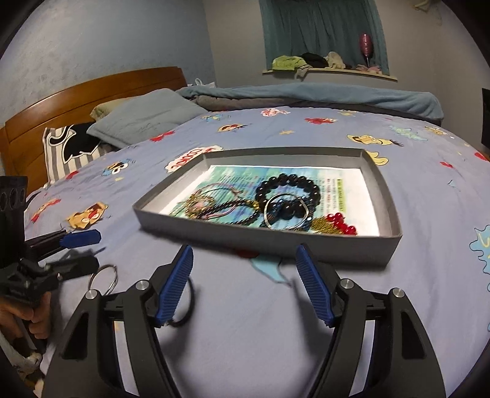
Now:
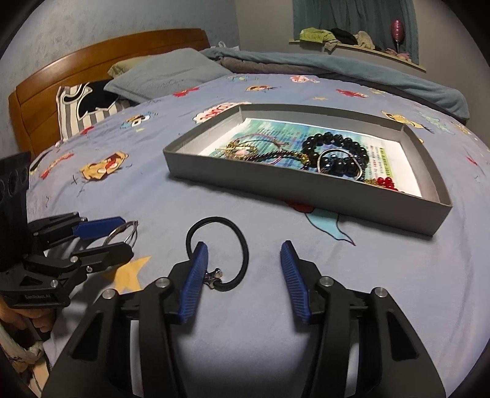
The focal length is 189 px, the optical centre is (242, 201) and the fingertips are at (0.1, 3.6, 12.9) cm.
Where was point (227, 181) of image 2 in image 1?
[186, 234]
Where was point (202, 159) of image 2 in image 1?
[163, 216]
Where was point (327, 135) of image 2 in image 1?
[281, 177]
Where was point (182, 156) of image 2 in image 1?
[147, 213]
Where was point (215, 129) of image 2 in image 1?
[180, 181]
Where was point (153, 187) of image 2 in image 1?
[127, 237]
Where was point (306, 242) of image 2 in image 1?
[245, 286]
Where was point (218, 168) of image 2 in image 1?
[177, 224]
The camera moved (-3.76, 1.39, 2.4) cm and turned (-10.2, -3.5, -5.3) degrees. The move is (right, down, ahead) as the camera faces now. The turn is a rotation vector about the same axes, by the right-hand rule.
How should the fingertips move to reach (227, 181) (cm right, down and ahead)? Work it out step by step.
Same point in image 1: (186, 234)
Lens distortion: too large to triangulate
Estimated depth: about 17.5 cm
Right of the camera = (x - centre x) * depth / focal length = (227 - 242) * 17.5 / 189 = -1.4 cm
Down from the camera = (y - centre y) * depth / focal length = (181 - 201) * 17.5 / 189 = -1.9 cm
Offset = (right, down, depth) - fingertips = (-1.4, -1.9, 17.5) - (0.1, 3.6, 12.9) = (-1.5, -5.5, 4.6) cm
Would the fingertips close on that exact spot? no
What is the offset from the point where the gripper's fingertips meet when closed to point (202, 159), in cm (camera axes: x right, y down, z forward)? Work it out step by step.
Same point in image 1: (163, 216)
Lens distortion: too large to triangulate
Estimated depth: about 17.1 cm
Right of the camera: about -3.8 cm
Down from the camera: about -3.9 cm
Offset = (right, down, depth) - fingertips = (-3.8, -3.9, 17.1) - (0.1, 3.6, 12.9) = (-3.9, -7.5, 4.2) cm
Would the fingertips close on that exact spot? no
